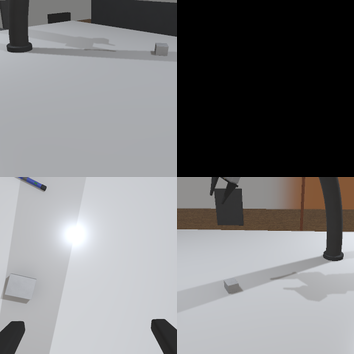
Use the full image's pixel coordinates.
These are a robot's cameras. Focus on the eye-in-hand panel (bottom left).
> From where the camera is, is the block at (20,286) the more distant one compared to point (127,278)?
No.
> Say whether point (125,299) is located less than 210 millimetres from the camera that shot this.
No.
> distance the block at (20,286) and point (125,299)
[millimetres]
My estimate is 232 millimetres.
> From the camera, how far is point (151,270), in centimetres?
Roughly 46.4 centimetres.
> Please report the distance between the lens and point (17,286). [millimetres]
It's roughly 346 millimetres from the lens.
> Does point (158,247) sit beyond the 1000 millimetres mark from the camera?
No.
